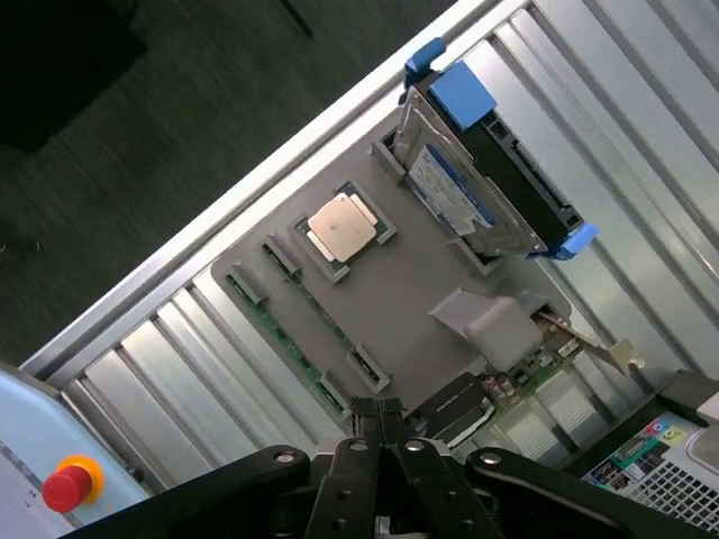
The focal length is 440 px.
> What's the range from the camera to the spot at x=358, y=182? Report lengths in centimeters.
~35.4 cm
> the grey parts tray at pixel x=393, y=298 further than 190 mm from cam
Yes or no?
Yes
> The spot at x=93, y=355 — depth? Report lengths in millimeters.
~364 mm
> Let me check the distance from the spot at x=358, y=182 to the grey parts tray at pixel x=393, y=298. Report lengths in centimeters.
~9.7 cm
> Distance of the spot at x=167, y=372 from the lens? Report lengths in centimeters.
~36.5 cm
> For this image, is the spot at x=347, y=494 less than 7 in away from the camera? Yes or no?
Yes
